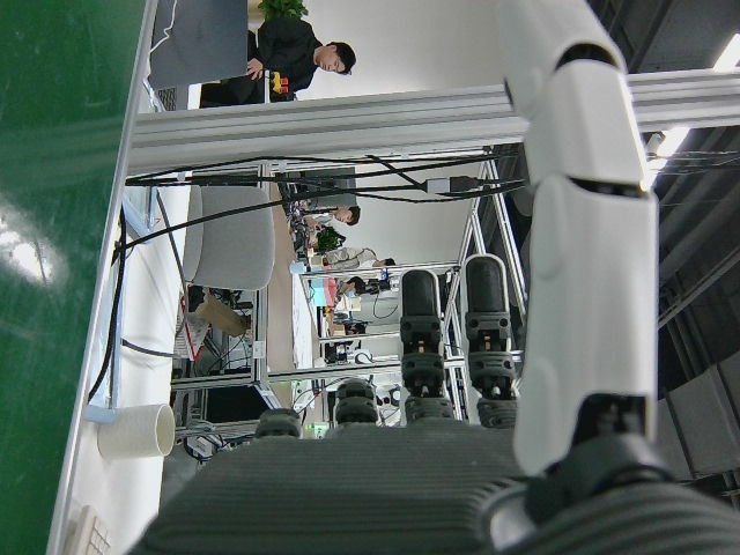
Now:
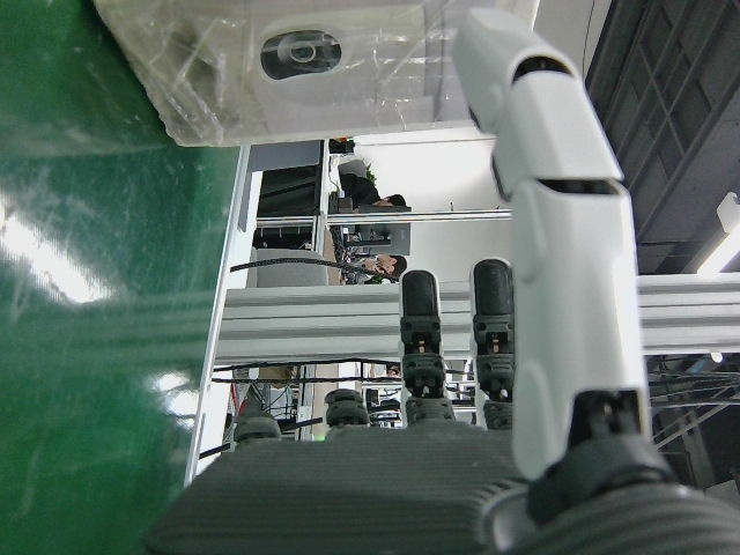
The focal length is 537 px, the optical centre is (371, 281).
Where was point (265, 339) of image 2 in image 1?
[185, 144]
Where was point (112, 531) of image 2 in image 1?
[64, 120]
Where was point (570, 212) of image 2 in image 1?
moved
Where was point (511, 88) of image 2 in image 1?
moved
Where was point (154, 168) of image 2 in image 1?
out of view
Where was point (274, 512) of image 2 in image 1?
on the gripper
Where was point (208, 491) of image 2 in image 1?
on the gripper
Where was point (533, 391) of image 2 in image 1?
on the gripper
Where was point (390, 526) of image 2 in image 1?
on the gripper
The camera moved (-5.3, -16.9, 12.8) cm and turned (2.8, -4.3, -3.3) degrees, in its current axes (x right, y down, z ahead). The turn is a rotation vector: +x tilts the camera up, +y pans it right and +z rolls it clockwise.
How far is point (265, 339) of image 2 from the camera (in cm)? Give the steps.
In image 1: (185, 144)
Lens distortion: small
Without the rotation = (185, 144) rotated by (-2.8, 4.3, 3.3) degrees = (238, 165)
Parallax in y = 165 - 339 = -174 px
Pixels from centre = 165 - 281 = -116 px
Depth = (focal length × move down - pixels from centre × move ahead) / parallax = (537 × (-16.9) - (-116) × 12.8) / (-174) = (-9075.3 - (-1484.8)) / (-174) = -7590.5 / (-174) = 43.6 cm
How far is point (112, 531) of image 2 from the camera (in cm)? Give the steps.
In image 1: (64, 120)
Lens distortion: small
Without the rotation = (64, 120) rotated by (-2.8, 4.3, 3.3) degrees = (127, 138)
Parallax in y = 138 - 531 = -393 px
Pixels from centre = 138 - 281 = -143 px
Depth = (focal length × move down - pixels from centre × move ahead) / parallax = (537 × (-16.9) - (-143) × 12.8) / (-393) = (-9075.3 - (-1830.4)) / (-393) = -7244.9 / (-393) = 18.4 cm
